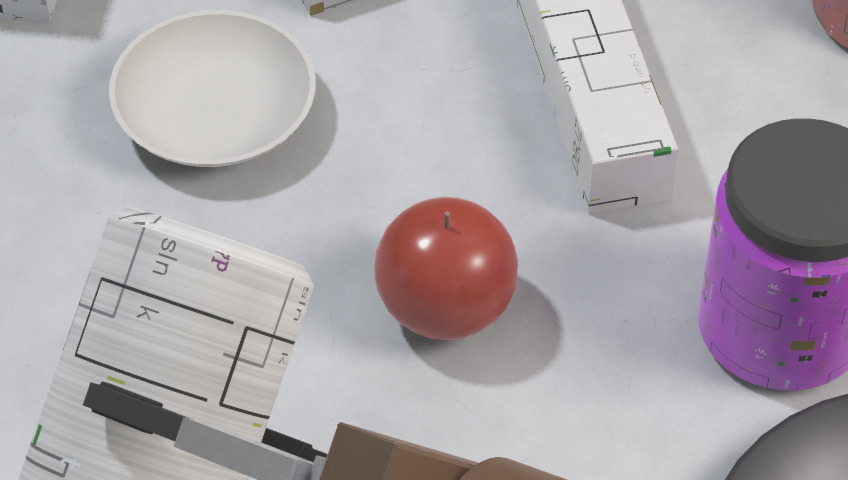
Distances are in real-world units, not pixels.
what is distance between the spot at pixel (781,100) and the spot at pixel (735,170)
Answer in a sentence.
The segment joining the spot at pixel (781,100) and the spot at pixel (735,170) has a length of 19 cm.
What's the camera's distance to the spot at pixel (781,100)? Answer in a sentence.
From the viewpoint of this photo, the spot at pixel (781,100) is 126 cm away.
Range to the bowl near (212,88)? Answer in a sentence.
The camera sees the bowl near (212,88) at a depth of 126 cm.
depth from camera for the spot at pixel (400,25)
Answer in a sentence.
The range from the camera to the spot at pixel (400,25) is 129 cm.
300 cm: is the spot at pixel (266,246) farther than that from the camera?
Nope
what's the real distance the spot at pixel (96,110) to the bowl near (212,88)
Answer in a sentence.
distance from the spot at pixel (96,110) to the bowl near (212,88) is roughly 6 cm
How much distance lies between the spot at pixel (773,217) and the spot at pixel (266,246), point to point? Answer in a sentence.
Taking depth into account, the spot at pixel (773,217) and the spot at pixel (266,246) are 27 cm apart.
